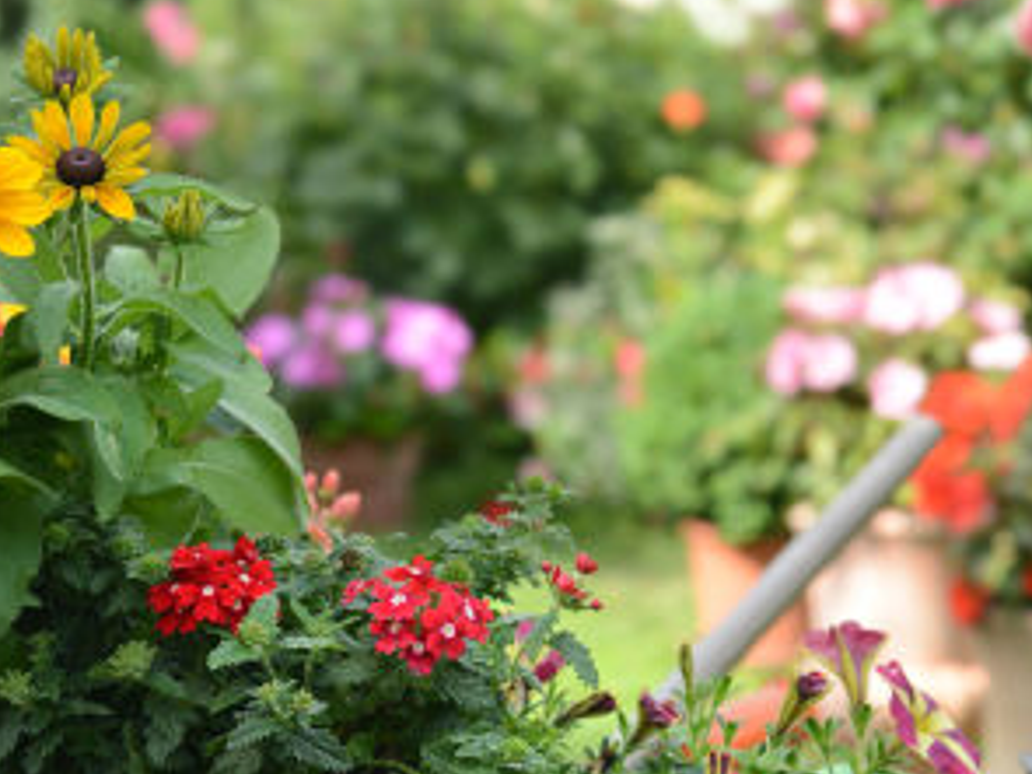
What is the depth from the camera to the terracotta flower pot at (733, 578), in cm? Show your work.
Edges: (764, 539), (764, 669)
True span across the line of sight ≈ 21.1 cm
Apparent span = 669 - 539 = 130 px
Focal length ≈ 2600 px
Depth = focal length * true span / apparent span = 2600 * 21.1 / 130 = 422.0 cm
